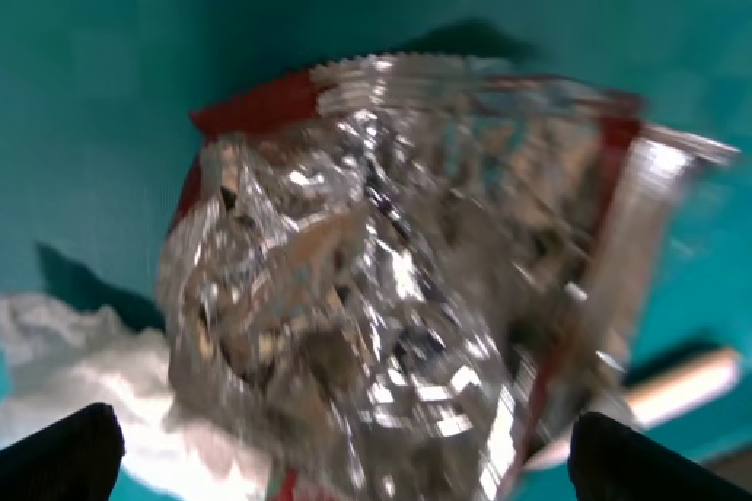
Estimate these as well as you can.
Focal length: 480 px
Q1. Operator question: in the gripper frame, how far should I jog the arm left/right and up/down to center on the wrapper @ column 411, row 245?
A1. right 14 millimetres / up 32 millimetres

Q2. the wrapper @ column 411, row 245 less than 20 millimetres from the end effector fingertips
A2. no

